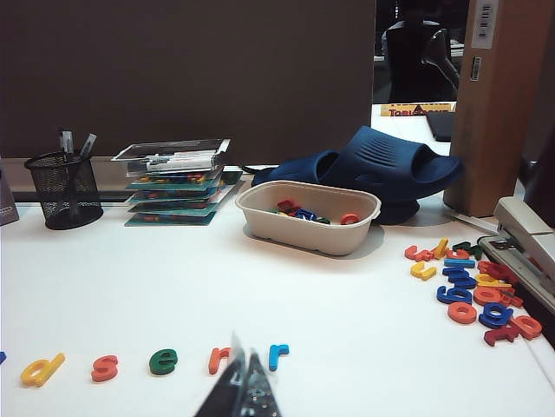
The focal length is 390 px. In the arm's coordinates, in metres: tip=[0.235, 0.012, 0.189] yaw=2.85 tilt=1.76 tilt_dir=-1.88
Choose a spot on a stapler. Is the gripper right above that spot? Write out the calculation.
Stapler: pixel (523, 247)
Spot straight below the gripper: below the image
Error right in the image ≈ 0.245 m
Error up in the image ≈ 0.296 m
Image right, in the arm's axes = (cos(yaw), sin(yaw)) = (cos(2.85), sin(2.85)) = (-0.958, 0.287)
Image up, in the arm's axes = (-sin(yaw), cos(yaw)) = (-0.287, -0.958)
Move = error right * image right + error up * image up = 0.245 * (-0.958, 0.287) + 0.296 * (-0.287, -0.958) = (-0.320, -0.213) m
New position = tip + move = (0.235, 0.012) + (-0.320, -0.213) = (-0.085, -0.201) m
Length of the move = sqrt((-0.320)^2 + (-0.213)^2) = 0.384 m
Lined up (within 0.02 m)? 0.384 >= 0.02, so no
